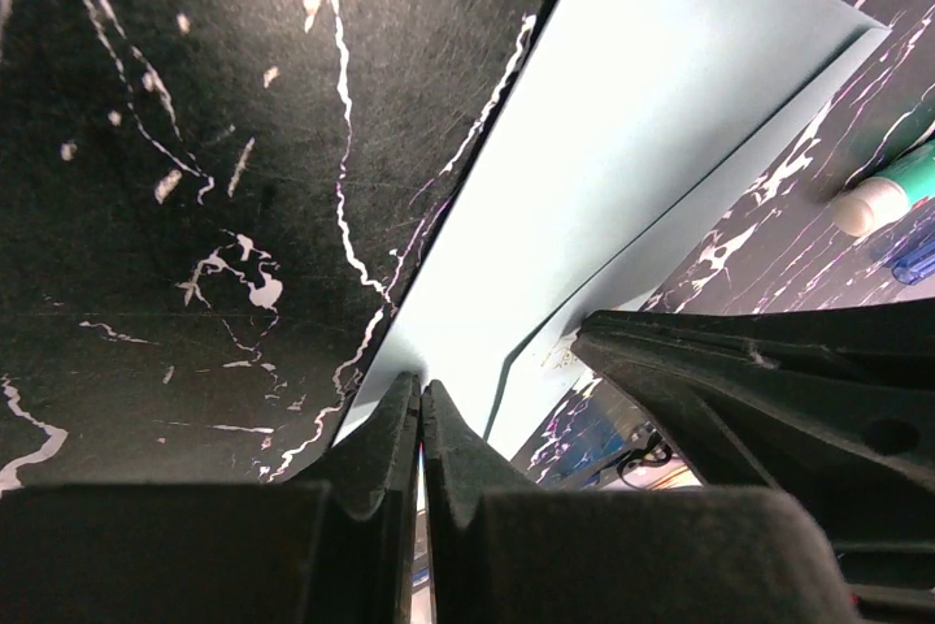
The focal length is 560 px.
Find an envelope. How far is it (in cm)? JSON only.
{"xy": [614, 182], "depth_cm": 12.6}
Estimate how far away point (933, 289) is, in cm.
59.1
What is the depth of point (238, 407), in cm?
11.9
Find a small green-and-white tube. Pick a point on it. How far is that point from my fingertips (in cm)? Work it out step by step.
Where the fingertips would meet: at (418, 384), depth ≈ 14.9 cm
Small green-and-white tube: at (920, 169), depth ≈ 21.0 cm
Forward = object depth − fingertip depth = 21.0 − 14.9 = 6.1 cm
Right of the fingertips ≈ 18.9 cm
Down from the fingertips ≈ -7.4 cm
Distance = √(forward² + right² + down²) = √(6.1² + 18.9² + (-7.4)²) = 21.2 cm
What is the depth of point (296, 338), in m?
0.111
